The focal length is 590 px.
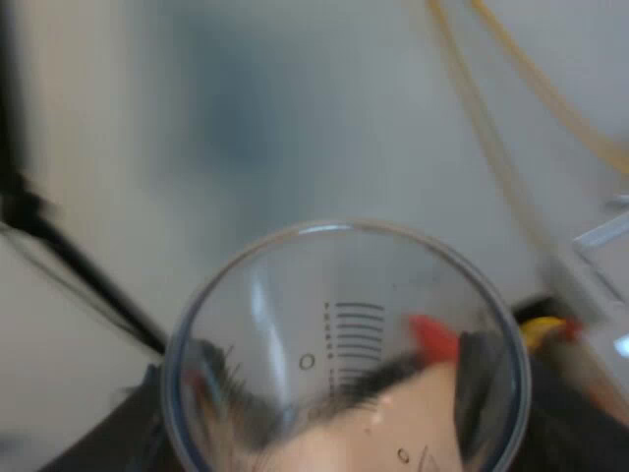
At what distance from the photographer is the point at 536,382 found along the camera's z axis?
0.094 metres

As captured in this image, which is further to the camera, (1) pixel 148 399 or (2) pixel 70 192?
(2) pixel 70 192

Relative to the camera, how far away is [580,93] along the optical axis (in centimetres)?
79.2

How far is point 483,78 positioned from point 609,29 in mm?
180

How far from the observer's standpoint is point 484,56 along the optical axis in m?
0.772

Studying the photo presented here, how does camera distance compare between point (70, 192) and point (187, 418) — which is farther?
point (70, 192)

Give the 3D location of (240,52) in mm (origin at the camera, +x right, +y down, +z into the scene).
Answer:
(-97, -236, 712)

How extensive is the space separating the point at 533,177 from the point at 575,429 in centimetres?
76.4

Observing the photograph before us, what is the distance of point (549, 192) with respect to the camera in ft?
2.590

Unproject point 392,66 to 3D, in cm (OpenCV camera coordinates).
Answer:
(8.9, -23.4, 75.7)

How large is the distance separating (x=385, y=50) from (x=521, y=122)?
8.08 inches

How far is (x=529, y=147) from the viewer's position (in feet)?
2.602

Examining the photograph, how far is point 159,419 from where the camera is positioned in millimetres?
85

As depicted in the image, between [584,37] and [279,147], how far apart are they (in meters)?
0.421

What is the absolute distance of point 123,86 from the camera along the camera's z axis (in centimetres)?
69.4

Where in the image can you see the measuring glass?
(345,325)

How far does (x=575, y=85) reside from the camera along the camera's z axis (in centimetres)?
78.9

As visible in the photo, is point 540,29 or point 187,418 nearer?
point 187,418
